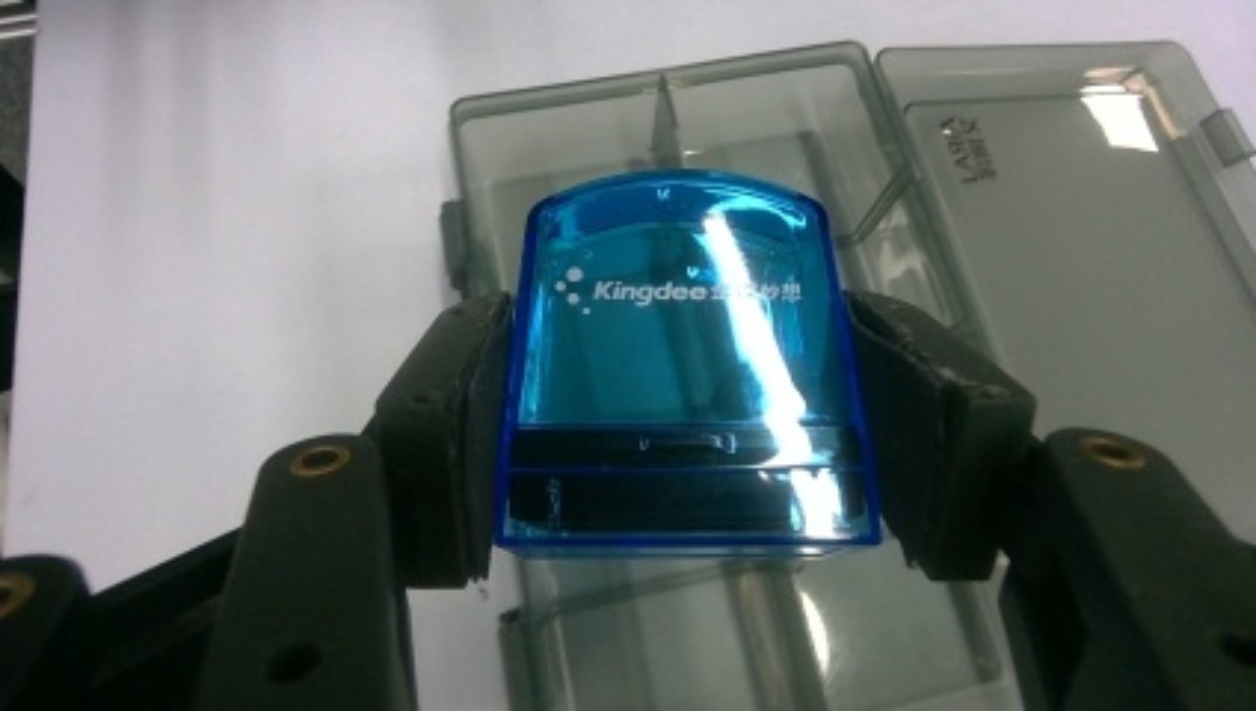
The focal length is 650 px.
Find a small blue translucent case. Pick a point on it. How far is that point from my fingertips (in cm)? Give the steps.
Where the fingertips would meet: pixel (677, 392), depth ≈ 11.2 cm
Small blue translucent case: pixel (685, 451), depth ≈ 8.6 cm
Ahead = object depth - fingertip depth = 8.6 - 11.2 = -2.6 cm
Right of the fingertips ≈ -0.1 cm
Down from the fingertips ≈ 0.6 cm
Distance = √(ahead² + right² + down²) = √((-2.6)² + (-0.1)² + 0.6²) = 2.7 cm
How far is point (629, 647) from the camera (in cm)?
18.2
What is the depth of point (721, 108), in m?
0.213
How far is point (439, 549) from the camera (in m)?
0.076
